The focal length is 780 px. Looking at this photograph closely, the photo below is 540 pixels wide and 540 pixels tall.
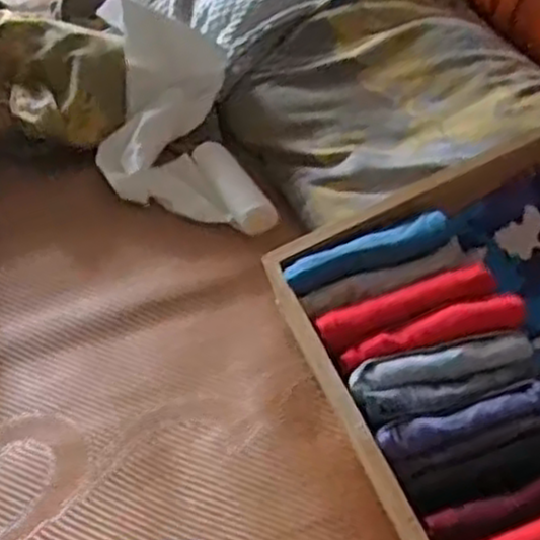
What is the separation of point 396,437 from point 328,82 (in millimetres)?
506

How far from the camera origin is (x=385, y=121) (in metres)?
0.918

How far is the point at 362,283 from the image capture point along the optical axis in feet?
2.240

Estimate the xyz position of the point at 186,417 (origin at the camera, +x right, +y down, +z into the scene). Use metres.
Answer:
(-0.074, 0.131, 0.687)

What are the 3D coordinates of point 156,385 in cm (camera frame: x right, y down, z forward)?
(-10.4, 10.6, 71.1)

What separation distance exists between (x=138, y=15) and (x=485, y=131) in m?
0.414

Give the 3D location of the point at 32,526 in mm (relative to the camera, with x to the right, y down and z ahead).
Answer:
(-183, 199, 582)

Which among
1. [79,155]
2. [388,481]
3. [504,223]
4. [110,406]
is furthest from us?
[79,155]

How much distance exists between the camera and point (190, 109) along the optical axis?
0.960 meters

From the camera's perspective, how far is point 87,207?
0.892m

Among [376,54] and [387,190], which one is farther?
[376,54]

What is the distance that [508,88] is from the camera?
91.8cm

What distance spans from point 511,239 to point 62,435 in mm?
446

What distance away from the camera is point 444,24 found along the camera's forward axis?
3.201 feet

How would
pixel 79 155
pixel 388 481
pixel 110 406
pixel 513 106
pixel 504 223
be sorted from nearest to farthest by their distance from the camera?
1. pixel 388 481
2. pixel 110 406
3. pixel 504 223
4. pixel 513 106
5. pixel 79 155

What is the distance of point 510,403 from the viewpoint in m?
0.605

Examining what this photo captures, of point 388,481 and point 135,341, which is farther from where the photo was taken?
point 135,341

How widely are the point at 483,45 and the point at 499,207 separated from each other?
29.1cm

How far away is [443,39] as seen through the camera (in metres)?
0.966

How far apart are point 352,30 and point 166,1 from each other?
299 millimetres

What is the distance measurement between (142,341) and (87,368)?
0.061 m

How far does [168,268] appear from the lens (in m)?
0.832
